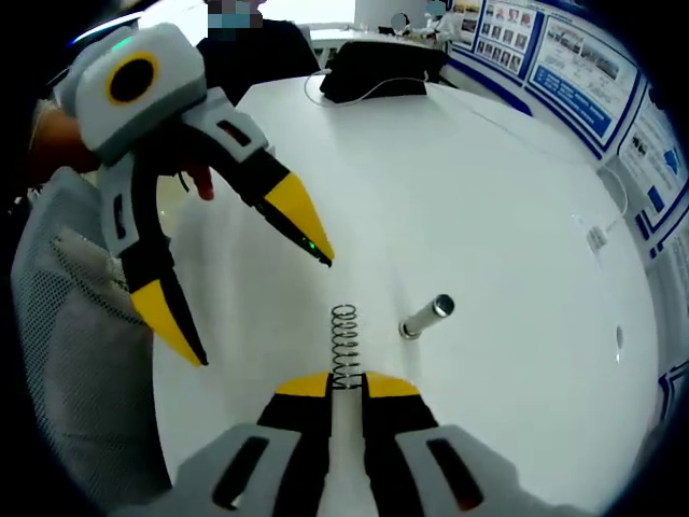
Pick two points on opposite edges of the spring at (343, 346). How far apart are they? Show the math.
Actual span ~ 1.7 cm
Endpoints: (331, 347), (357, 346)
Span in the image = sqrt((357 - 331)**2 + (347 - 346)**2) = 26 px
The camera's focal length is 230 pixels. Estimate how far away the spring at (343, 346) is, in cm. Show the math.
Distance from the camera = focal length * actual span / span in the image = 230 * 1.7 / 26 = 15.0 cm
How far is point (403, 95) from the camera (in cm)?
35.5
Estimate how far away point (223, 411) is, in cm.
11.8
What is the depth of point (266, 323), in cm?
15.1
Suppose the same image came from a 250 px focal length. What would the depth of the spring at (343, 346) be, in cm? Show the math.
Distance from the camera = focal length * actual span / span in the image = 250 * 1.7 / 26 = 16.3 cm
